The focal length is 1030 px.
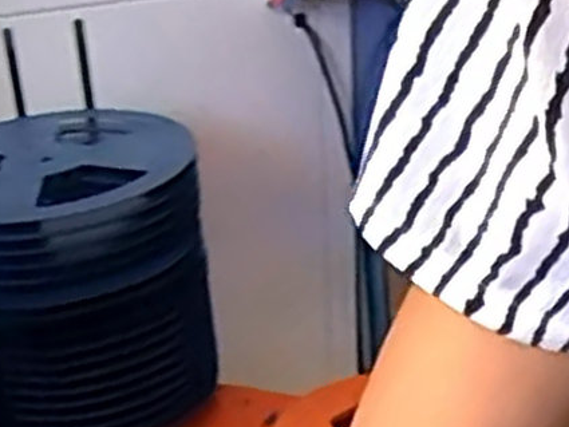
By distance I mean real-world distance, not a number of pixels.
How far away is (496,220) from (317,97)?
1007mm

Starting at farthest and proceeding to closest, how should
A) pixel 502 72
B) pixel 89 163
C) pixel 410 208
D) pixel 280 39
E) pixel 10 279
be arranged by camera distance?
pixel 280 39
pixel 89 163
pixel 10 279
pixel 410 208
pixel 502 72

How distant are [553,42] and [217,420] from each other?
0.902 m

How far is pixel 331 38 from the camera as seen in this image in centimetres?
129.8

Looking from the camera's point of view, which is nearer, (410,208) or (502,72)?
(502,72)

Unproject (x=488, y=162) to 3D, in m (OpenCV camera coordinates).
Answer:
(0.069, -0.017, 0.373)

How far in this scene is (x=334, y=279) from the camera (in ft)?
4.668

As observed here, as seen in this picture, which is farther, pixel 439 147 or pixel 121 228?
pixel 121 228

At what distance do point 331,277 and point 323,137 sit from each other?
0.190 meters

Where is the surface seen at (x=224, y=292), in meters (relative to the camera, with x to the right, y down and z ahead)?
(-0.080, 0.105, 1.370)

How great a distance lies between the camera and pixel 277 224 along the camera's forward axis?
4.553 ft

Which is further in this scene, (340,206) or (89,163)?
(340,206)

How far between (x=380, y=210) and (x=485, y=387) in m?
0.077

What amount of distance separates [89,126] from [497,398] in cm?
88.7

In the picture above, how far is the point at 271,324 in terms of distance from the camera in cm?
139.3

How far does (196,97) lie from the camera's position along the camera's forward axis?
51.27 inches

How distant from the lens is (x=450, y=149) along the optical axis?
0.381m

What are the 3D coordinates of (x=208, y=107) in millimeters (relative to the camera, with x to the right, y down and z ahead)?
(-97, -133, 1316)

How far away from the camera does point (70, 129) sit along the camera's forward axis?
119.1 cm

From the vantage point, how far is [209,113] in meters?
1.319

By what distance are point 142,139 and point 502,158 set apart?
77.3 centimetres

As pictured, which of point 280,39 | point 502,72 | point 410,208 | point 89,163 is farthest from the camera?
point 280,39

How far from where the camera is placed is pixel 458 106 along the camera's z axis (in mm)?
372
